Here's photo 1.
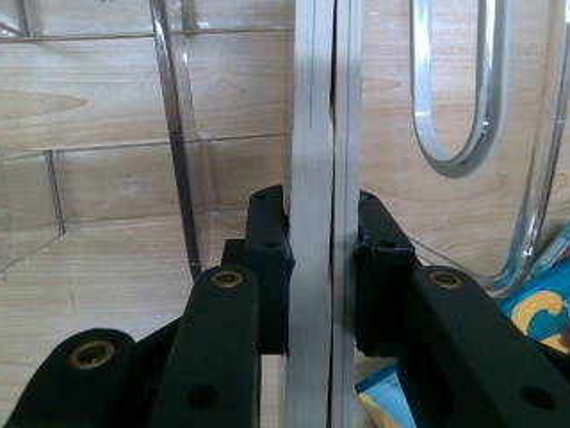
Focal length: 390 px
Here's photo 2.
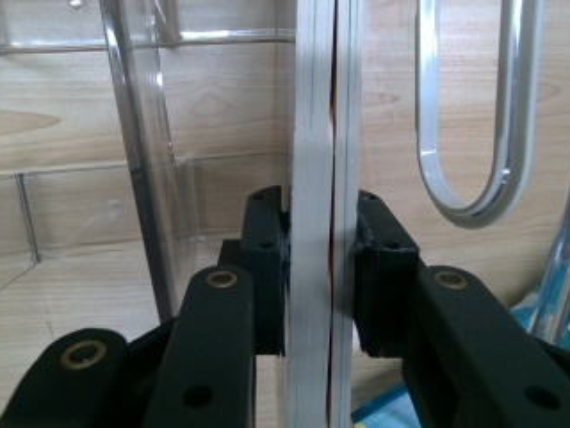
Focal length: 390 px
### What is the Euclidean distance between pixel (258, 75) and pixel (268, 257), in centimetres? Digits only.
14.0

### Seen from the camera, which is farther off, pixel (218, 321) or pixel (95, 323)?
pixel (95, 323)

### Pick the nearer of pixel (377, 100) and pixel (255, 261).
pixel (255, 261)

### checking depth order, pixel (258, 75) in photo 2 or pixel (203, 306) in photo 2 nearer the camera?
pixel (203, 306) in photo 2

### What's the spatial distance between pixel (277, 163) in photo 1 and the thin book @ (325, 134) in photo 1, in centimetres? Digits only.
14.0

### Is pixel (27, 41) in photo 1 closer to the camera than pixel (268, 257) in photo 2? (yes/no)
no

